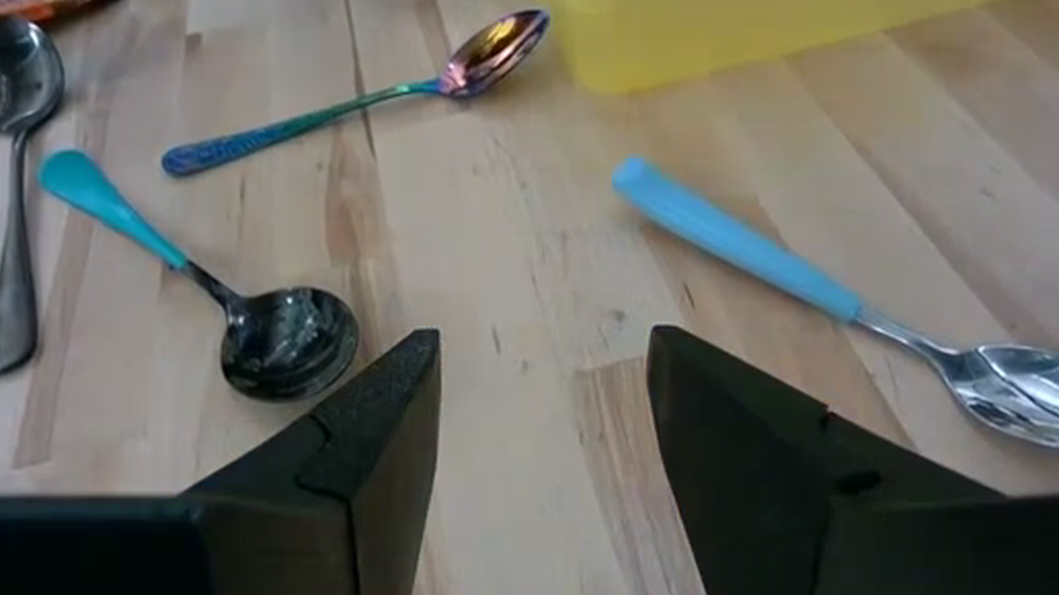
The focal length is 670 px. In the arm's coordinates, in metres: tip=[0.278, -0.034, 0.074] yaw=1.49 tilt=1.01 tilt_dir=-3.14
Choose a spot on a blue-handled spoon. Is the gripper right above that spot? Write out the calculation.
Blue-handled spoon: pixel (491, 54)
Spot straight below the gripper: (567, 510)
Gap right in the image: about -0.019 m
Gap up in the image: about 0.181 m
Image right, in the arm's axes = (cos(yaw), sin(yaw)) = (cos(1.49), sin(1.49)) = (0.081, 0.997)
Image up, in the arm's axes = (-sin(yaw), cos(yaw)) = (-0.997, 0.081)
Move = gap right * image right + gap up * image up = -0.019 * (0.081, 0.997) + 0.181 * (-0.997, 0.081) = (-0.182, -0.004) m
New position = tip + move = (0.278, -0.034) + (-0.182, -0.004) = (0.096, -0.038) m
Length of the move = sqrt((-0.182)^2 + (-0.004)^2) = 0.182 m
Lined up (within 0.02 m)? 0.182 >= 0.02, so no
